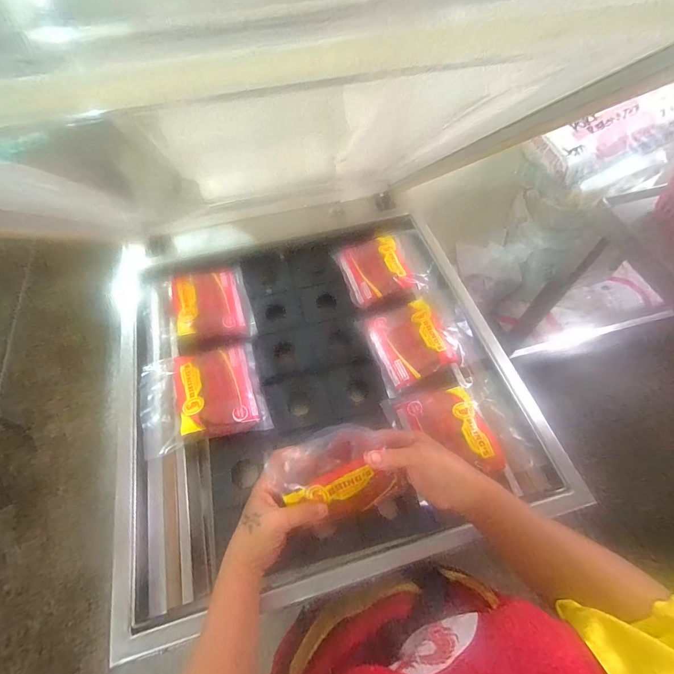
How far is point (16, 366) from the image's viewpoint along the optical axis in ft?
4.655

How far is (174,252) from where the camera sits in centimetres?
66.9

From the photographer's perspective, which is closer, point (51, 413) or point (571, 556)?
point (571, 556)

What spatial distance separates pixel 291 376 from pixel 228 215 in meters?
0.337

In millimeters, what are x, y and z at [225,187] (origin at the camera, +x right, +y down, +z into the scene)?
(-202, -270, 640)

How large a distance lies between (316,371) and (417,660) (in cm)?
38.9

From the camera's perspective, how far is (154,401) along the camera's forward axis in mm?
525

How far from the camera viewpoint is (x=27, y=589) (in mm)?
1099

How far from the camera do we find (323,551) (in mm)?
462

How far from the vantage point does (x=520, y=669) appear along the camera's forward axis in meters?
0.215

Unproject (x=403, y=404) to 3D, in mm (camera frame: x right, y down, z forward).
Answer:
(97, 99, 527)

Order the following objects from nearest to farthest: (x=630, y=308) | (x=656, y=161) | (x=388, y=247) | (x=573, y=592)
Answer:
(x=573, y=592)
(x=388, y=247)
(x=656, y=161)
(x=630, y=308)

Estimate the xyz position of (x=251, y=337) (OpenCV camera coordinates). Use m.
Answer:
(-0.145, 0.000, 0.594)

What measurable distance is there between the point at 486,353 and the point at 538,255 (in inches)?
38.83

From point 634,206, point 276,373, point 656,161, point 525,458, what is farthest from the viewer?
point 634,206

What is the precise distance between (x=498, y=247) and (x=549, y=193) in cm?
25.4

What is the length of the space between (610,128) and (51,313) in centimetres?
207.7

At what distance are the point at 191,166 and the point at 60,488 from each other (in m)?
1.247

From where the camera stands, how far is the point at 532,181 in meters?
1.176

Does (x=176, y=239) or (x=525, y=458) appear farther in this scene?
(x=176, y=239)

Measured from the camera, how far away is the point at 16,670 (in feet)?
3.257

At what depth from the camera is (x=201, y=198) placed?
0.633 metres

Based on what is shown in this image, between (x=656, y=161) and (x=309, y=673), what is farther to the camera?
(x=656, y=161)
